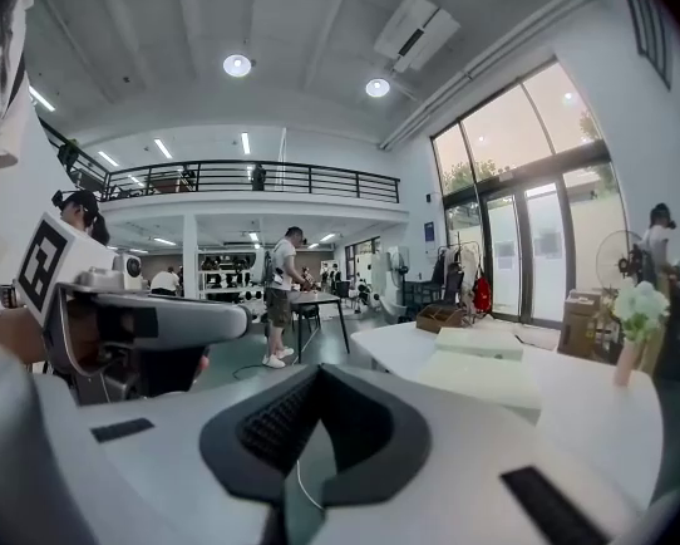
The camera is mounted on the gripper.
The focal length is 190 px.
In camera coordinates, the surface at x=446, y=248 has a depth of 3.84 metres.
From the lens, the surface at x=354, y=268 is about 7.88 metres away.
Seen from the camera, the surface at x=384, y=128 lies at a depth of 4.83 metres.
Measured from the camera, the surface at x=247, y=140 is 4.71 metres away.
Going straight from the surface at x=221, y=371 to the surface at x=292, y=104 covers 5.81 metres.
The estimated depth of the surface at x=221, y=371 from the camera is 1.92 metres.
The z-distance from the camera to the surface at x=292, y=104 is 3.71 metres.
